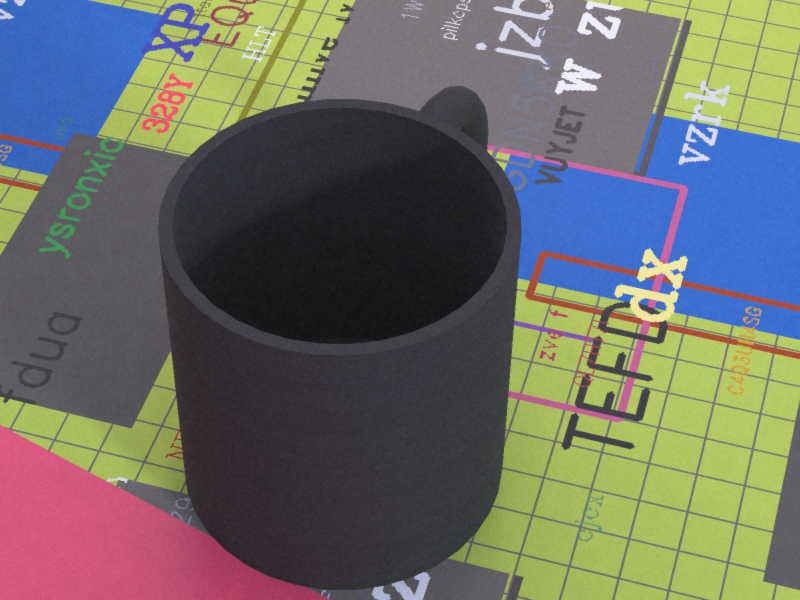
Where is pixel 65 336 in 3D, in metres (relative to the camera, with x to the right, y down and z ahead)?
(-0.084, 0.009, 0.496)

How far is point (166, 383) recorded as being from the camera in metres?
0.486

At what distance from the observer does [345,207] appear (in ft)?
1.502

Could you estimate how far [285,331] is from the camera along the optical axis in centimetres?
48.5

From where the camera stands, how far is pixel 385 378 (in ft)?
1.289

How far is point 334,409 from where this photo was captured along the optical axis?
0.398m

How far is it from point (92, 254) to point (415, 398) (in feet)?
0.478

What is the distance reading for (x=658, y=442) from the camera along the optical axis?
1.559 ft

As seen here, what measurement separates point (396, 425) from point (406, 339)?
0.024 meters

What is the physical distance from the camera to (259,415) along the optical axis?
405mm

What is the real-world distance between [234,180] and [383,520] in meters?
0.082

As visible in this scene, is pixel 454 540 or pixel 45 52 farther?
pixel 45 52

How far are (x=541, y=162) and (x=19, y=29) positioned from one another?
0.160 meters

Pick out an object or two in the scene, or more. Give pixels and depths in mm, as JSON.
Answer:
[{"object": "mug", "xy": [343, 269], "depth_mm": 473}]

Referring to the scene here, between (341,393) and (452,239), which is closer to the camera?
(341,393)

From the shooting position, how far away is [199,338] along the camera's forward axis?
0.401 metres

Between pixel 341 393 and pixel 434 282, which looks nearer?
pixel 341 393

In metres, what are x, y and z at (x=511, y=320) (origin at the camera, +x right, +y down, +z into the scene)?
(0.024, 0.004, 0.419)
